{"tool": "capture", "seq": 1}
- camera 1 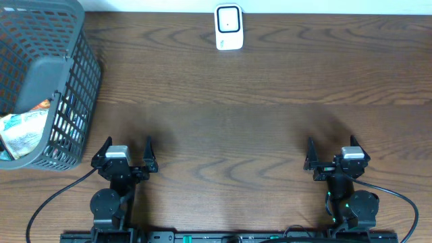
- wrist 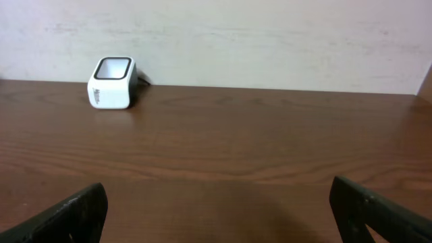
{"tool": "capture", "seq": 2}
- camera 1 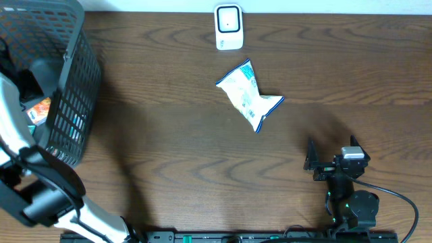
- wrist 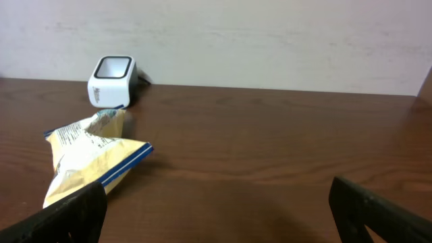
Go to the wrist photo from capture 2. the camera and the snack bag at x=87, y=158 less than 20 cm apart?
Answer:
no
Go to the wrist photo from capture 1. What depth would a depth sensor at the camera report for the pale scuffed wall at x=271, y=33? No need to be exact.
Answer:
54 cm
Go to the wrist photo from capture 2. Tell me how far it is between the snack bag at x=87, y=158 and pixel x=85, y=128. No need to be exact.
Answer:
8 cm
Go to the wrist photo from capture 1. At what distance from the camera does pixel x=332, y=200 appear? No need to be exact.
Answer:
9 cm
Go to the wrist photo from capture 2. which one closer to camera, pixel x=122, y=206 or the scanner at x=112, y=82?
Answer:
pixel x=122, y=206
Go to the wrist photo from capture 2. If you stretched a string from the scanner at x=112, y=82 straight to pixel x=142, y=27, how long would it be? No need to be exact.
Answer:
17 cm
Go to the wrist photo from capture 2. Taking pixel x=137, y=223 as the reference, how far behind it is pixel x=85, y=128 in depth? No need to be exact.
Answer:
5 cm
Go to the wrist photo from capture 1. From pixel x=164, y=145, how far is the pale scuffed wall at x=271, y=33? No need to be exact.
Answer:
37 cm
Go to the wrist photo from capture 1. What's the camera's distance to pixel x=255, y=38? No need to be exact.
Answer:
54 cm
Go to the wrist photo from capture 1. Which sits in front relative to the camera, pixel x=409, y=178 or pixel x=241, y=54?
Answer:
pixel x=409, y=178
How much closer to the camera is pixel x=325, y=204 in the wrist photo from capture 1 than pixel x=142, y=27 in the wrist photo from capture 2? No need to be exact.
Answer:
25 cm
